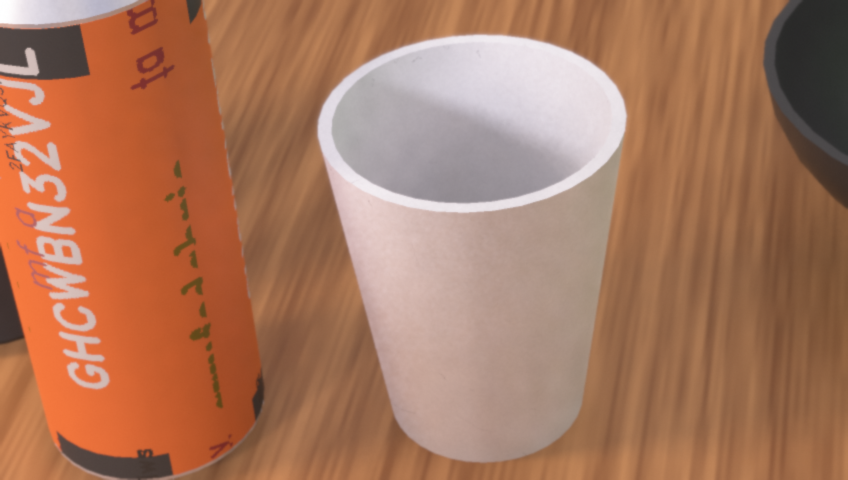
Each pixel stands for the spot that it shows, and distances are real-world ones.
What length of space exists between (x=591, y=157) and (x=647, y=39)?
16.4 cm

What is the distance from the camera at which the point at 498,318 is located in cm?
40.2

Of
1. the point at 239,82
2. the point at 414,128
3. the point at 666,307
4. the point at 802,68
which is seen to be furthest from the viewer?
the point at 239,82

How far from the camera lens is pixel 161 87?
375 mm

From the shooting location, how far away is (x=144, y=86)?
37.2 cm

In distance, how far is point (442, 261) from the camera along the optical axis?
1.281ft

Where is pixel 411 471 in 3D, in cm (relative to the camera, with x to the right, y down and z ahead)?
(-0.3, 5.5, 43.8)

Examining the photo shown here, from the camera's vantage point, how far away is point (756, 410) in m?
0.446

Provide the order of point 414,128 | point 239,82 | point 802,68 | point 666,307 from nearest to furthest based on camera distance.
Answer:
1. point 414,128
2. point 666,307
3. point 802,68
4. point 239,82

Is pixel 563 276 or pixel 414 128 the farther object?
pixel 414 128

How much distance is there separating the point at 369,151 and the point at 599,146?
0.054m

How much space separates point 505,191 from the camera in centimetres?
44.9

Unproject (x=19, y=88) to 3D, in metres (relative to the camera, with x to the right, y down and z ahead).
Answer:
(-0.080, -0.030, 0.367)

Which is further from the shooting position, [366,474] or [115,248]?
[366,474]

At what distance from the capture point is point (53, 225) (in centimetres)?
38.8

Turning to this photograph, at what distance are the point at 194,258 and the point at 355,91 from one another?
0.054 m

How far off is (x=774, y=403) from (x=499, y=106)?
98 mm

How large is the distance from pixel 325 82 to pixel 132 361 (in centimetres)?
17.9

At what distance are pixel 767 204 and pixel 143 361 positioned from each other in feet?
0.617

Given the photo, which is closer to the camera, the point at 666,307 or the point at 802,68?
the point at 666,307

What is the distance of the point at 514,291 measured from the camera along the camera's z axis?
1.304ft

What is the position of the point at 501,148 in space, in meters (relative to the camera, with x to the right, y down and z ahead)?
(0.019, -0.022, 0.443)

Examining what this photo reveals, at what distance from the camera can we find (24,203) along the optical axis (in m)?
0.388
